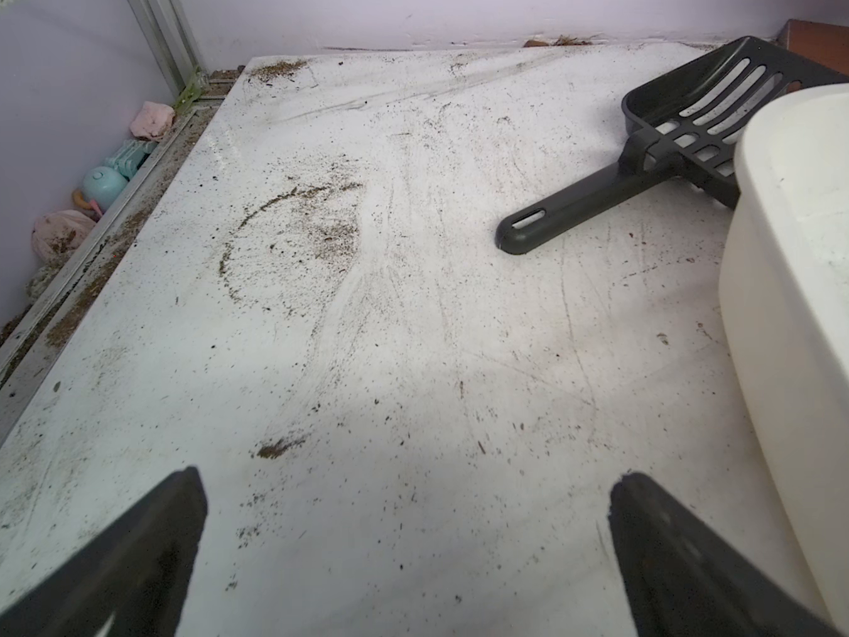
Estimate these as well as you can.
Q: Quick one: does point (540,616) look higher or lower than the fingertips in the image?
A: lower
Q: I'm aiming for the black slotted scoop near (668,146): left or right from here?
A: right
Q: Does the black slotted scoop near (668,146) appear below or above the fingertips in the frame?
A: above
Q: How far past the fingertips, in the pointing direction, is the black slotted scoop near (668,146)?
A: 18.3 cm
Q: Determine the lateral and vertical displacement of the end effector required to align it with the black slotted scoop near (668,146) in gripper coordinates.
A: right: 14.8 cm, up: 3.1 cm
